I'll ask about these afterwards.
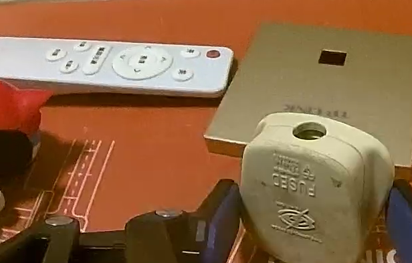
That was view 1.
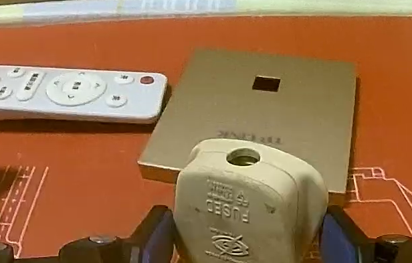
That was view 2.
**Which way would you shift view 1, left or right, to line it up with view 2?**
Left.

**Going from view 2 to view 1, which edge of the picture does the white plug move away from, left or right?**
Left.

